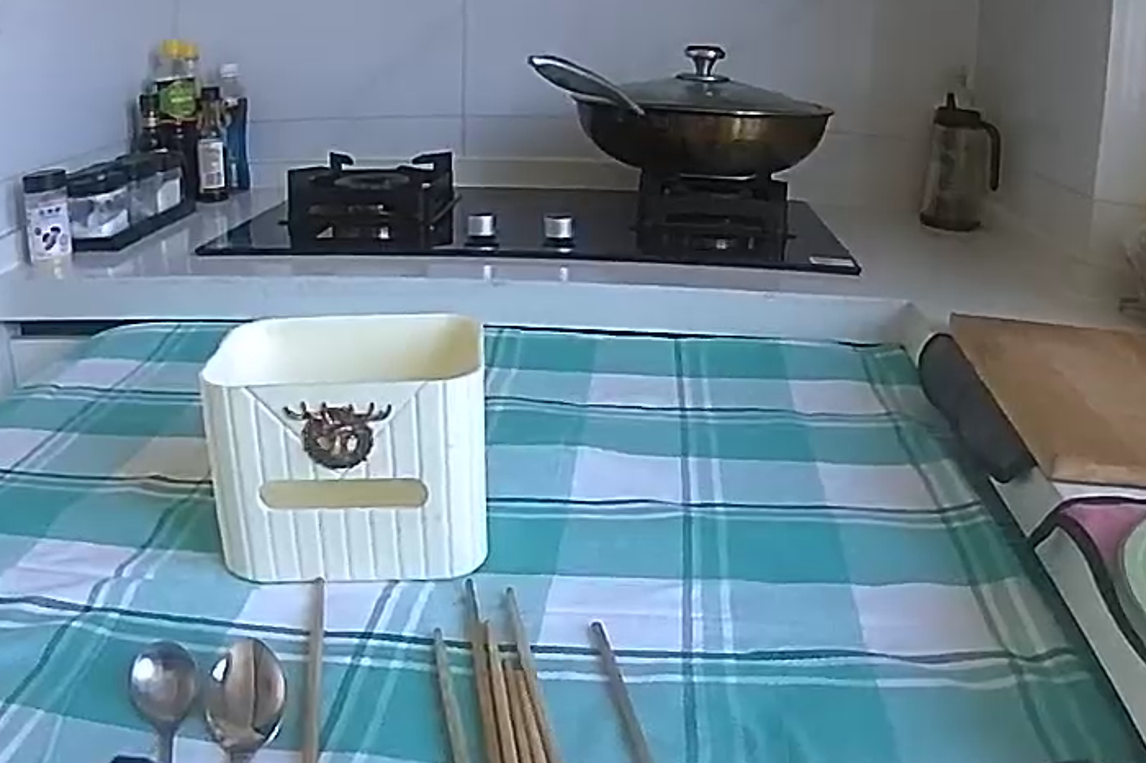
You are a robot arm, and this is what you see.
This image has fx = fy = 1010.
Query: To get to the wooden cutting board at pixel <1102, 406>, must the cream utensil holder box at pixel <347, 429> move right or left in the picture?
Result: Right.
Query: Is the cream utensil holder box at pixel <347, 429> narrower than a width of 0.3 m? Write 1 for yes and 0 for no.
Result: 1
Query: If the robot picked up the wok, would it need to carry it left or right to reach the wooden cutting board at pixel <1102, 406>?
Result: Right.
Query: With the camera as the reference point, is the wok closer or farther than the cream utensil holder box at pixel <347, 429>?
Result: Farther.
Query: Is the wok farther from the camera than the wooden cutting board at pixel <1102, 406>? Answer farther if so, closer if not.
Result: Farther.
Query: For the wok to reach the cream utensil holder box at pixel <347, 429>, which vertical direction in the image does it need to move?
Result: Down.
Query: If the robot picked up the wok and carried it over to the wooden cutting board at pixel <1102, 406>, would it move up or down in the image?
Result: Down.
